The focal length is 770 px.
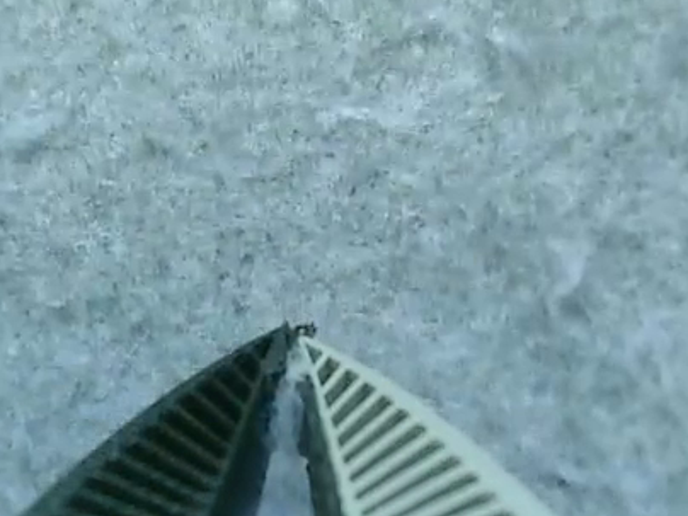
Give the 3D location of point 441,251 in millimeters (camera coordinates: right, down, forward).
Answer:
(18, -1, 140)

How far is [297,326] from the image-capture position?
0.460 ft

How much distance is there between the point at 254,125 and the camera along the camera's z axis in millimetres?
146

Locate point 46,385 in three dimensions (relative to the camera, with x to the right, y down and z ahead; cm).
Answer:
(-5.5, 2.4, 14.2)

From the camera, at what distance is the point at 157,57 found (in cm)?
15.0

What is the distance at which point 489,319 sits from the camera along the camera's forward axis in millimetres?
138

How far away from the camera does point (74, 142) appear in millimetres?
149

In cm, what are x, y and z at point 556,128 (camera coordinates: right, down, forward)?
(3.9, -2.4, 14.2)

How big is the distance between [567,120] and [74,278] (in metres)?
0.097

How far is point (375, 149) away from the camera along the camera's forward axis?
0.472 feet

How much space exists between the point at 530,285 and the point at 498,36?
0.047 metres

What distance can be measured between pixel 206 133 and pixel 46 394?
5.7 cm

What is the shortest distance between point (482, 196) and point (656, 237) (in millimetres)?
30

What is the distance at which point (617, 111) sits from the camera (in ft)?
0.463

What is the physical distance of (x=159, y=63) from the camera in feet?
0.490

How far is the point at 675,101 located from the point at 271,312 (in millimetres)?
82

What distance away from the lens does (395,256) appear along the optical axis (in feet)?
0.461
